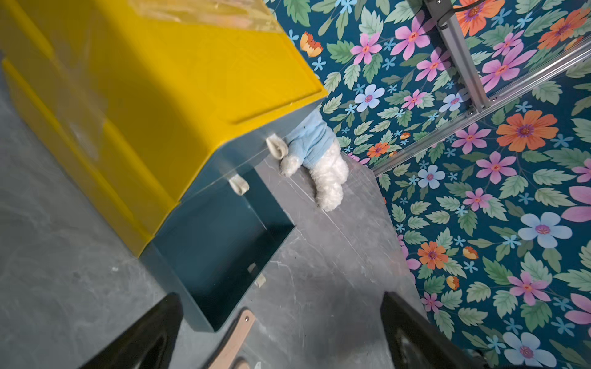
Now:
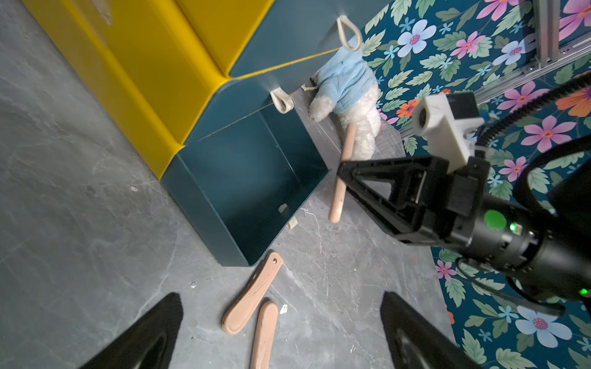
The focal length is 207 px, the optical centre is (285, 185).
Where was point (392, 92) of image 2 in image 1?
[359, 138]
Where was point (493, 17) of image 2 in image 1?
[428, 79]
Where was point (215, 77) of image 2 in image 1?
[170, 202]
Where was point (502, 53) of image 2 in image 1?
[444, 103]
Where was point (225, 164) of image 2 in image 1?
[199, 233]
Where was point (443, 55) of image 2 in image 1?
[396, 108]
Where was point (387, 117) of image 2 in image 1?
[359, 158]
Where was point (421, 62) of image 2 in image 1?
[378, 114]
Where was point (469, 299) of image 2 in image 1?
[459, 331]
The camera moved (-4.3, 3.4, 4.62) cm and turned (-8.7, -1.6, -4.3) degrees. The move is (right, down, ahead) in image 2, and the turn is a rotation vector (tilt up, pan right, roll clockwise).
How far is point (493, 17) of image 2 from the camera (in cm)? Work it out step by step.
In image 1: (428, 79)
Lens distortion: small, but non-square pixels can throw off triangulation
Depth ≈ 49.9 cm
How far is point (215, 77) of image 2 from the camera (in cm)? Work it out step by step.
In image 1: (170, 202)
Lens distortion: small, but non-square pixels can throw off triangulation
Depth ≈ 10.5 cm
